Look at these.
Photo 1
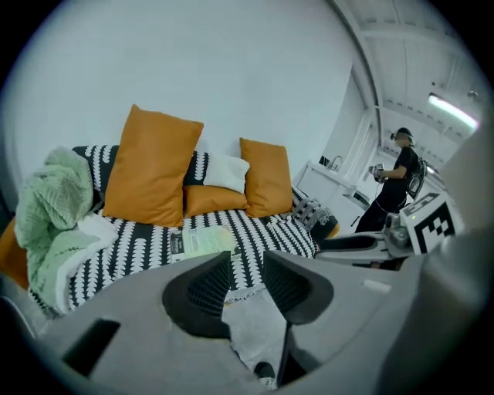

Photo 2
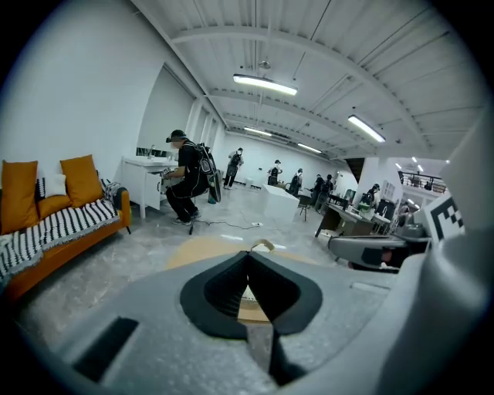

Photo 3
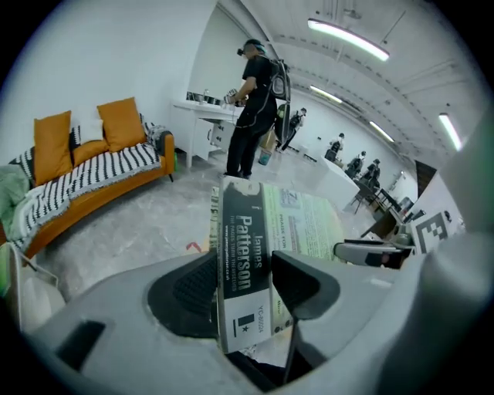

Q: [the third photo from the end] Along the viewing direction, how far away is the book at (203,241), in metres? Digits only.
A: 0.414
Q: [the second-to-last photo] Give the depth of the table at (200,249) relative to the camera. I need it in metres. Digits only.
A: 0.631
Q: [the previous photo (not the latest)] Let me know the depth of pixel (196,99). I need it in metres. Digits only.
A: 2.541
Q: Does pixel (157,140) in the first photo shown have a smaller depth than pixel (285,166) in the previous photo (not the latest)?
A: yes
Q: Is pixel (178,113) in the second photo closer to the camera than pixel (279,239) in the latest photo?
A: no
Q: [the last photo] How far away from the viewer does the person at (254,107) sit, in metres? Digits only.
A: 0.931
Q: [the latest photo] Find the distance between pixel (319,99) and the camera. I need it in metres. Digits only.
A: 3.548
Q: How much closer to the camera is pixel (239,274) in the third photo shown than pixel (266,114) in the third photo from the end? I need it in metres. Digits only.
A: 0.629
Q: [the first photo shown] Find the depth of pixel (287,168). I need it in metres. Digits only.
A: 0.850
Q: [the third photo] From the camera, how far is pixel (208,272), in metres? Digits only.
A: 0.071
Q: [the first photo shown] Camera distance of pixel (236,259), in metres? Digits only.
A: 0.429
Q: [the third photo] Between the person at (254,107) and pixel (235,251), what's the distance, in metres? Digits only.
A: 1.199
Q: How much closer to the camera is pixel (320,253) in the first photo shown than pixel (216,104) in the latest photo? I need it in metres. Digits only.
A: 1.817
